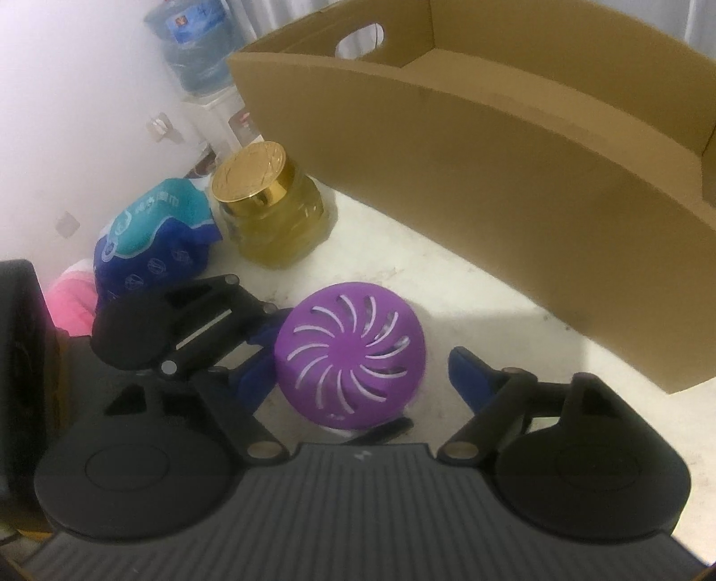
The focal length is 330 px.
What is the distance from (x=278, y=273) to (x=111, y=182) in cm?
117.0

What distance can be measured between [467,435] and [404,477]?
0.019 m

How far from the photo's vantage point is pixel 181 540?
3.4 centimetres

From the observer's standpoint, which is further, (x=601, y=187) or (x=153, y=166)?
(x=153, y=166)

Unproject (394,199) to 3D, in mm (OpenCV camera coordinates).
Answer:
(14, -54, 208)

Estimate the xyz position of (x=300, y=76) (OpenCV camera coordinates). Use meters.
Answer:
(-0.042, -0.122, 0.166)

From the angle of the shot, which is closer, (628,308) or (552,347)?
(628,308)

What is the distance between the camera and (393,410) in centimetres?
10.7

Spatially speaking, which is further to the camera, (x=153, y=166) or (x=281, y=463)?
(x=153, y=166)

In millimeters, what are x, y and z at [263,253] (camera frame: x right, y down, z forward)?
(-73, -21, 217)

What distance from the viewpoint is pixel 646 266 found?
101mm

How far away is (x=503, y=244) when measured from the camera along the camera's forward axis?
6.52 inches

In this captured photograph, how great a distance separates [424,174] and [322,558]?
0.547 ft

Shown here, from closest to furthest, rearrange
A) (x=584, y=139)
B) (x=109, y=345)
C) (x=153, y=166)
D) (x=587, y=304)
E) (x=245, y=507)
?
(x=245, y=507), (x=584, y=139), (x=109, y=345), (x=587, y=304), (x=153, y=166)

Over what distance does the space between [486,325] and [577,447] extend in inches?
5.34

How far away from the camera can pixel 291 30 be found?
0.733 feet

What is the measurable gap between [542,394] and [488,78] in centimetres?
35.9

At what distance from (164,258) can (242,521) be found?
0.215 meters

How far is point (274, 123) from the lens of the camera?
0.233 metres

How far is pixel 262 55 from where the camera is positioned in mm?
180

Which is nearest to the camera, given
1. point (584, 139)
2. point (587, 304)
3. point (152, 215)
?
point (584, 139)

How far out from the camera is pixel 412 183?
0.181 metres

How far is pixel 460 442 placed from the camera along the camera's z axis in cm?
6.2
